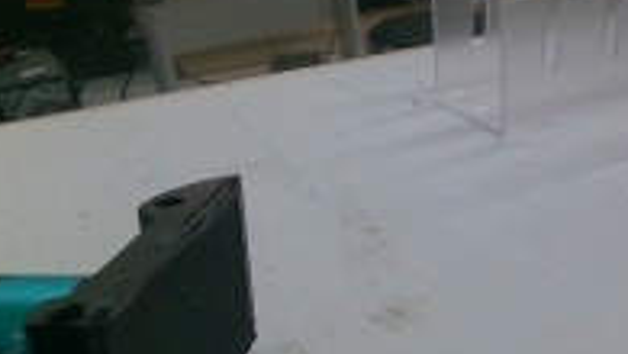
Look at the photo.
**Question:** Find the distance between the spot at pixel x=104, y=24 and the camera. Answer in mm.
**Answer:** 2638 mm

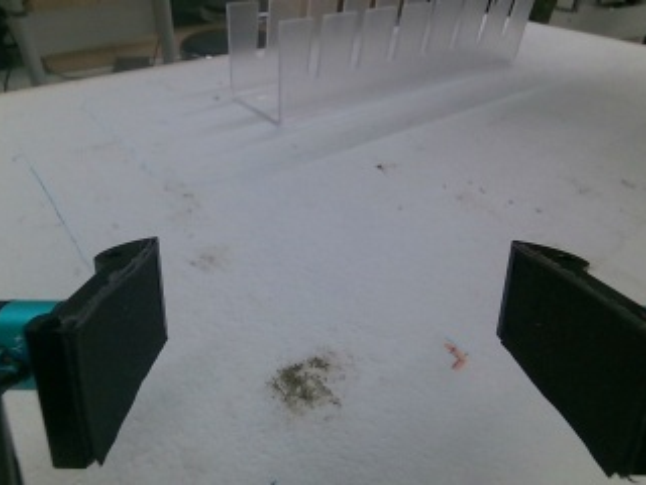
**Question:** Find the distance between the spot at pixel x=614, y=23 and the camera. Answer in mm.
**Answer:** 2729 mm

